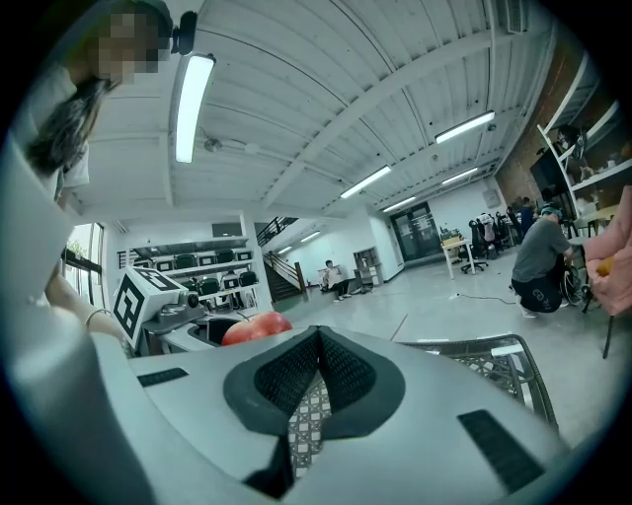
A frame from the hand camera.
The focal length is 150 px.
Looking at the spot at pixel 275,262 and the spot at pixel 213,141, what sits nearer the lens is the spot at pixel 213,141.
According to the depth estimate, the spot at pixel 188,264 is 1.80 metres from the camera.
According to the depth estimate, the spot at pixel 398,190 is 4.66 metres from the camera.
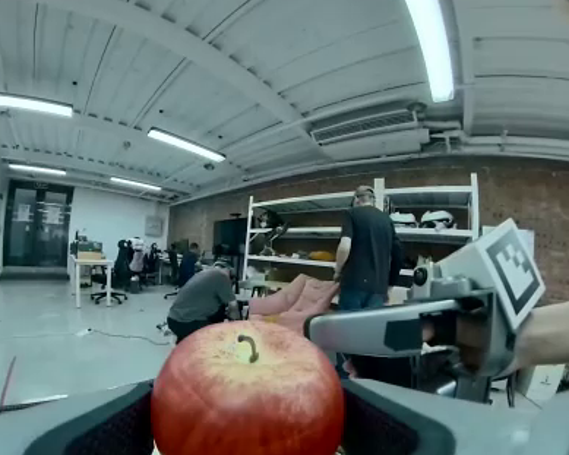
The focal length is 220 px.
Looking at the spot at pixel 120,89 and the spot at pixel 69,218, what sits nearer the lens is the spot at pixel 120,89.
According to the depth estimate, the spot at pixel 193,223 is 5.81 metres from the camera.
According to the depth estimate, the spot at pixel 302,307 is 2.17 metres from the camera.
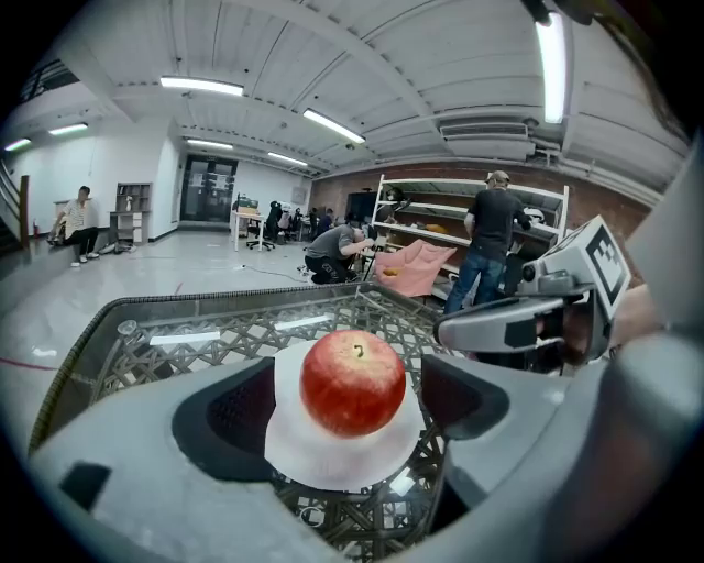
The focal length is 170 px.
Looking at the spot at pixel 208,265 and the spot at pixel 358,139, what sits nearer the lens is the spot at pixel 208,265.
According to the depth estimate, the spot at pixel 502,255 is 1.12 metres from the camera.
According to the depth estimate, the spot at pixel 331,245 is 1.71 metres from the camera.
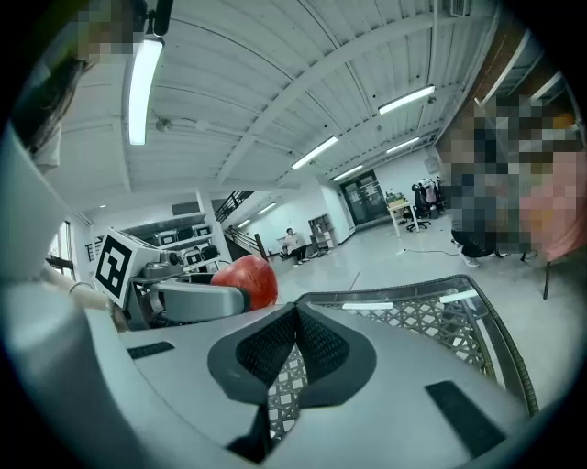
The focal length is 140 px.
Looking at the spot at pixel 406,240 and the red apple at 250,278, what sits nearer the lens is the red apple at 250,278.
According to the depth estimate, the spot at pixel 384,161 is 4.65 metres from the camera.
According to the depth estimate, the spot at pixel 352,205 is 5.40 metres from the camera.
